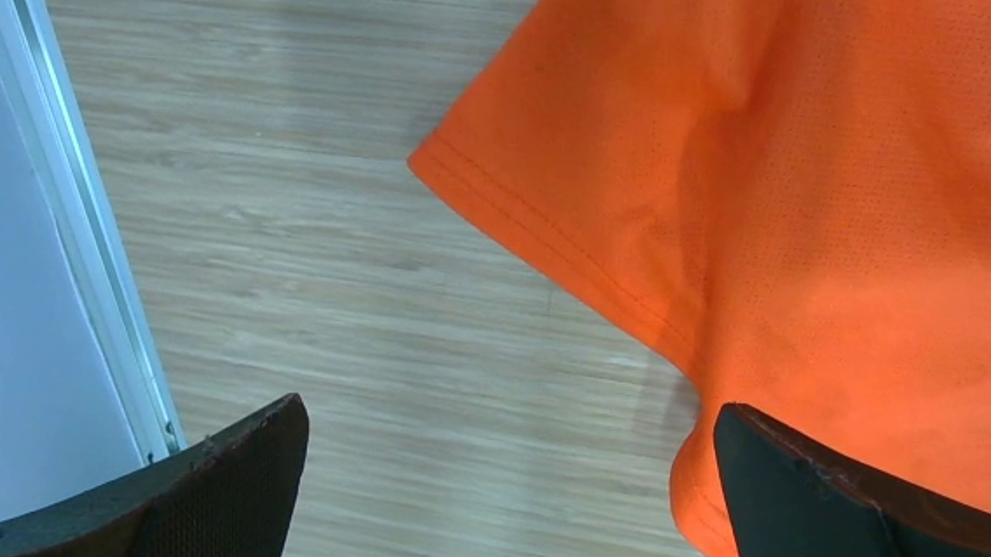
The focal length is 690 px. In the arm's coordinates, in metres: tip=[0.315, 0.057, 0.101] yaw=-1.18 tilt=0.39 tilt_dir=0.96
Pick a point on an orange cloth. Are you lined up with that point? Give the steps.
Orange cloth: pixel (784, 131)
Where the gripper would land: (575, 247)
Gap right in the picture ≈ 0.055 m
Gap up in the picture ≈ 0.046 m
Picture right, in the arm's axes = (cos(yaw), sin(yaw)) = (cos(-1.18), sin(-1.18)) = (0.381, -0.925)
Picture up, in the arm's axes = (-sin(yaw), cos(yaw)) = (0.925, 0.381)
Move = gap right × picture right + gap up × picture up = 0.055 × (0.381, -0.925) + 0.046 × (0.925, 0.381) = (0.064, -0.033) m
Goal = tip + move = (0.315, 0.057) + (0.064, -0.033) = (0.379, 0.024) m
Length of the move = √(0.064² + (-0.033)²) = 0.072 m
Lined up (within 0.02 m)? 0.072 ≥ 0.02, so no
